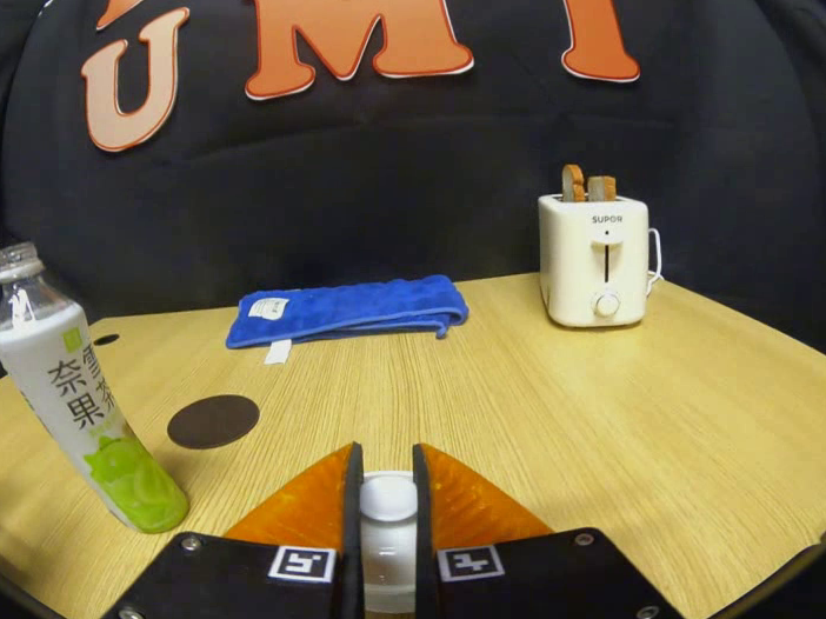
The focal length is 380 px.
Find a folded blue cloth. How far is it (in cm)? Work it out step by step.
Location: (346, 308)
Endpoints: (231, 324), (466, 304)
Apparent size = sqrt((466 - 231)^2 + (324 - 304)^2) = 236 px
Physical size ≈ 35.6 cm
Depth = focal length * physical size / apparent size = 380 * 35.6 / 236 = 57.3 cm
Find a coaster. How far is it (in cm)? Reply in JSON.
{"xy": [212, 421], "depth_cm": 31.6}
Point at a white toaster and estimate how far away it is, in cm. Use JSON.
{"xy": [595, 258], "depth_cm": 38.7}
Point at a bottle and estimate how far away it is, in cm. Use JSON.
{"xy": [78, 395], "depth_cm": 11.7}
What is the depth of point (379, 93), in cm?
53.9
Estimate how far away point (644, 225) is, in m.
0.360
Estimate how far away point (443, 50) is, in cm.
49.9
